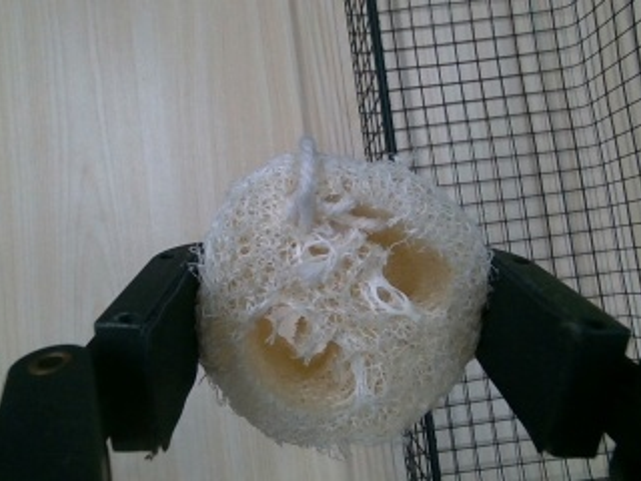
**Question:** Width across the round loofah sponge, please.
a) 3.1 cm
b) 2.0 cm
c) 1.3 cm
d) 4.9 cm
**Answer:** d) 4.9 cm

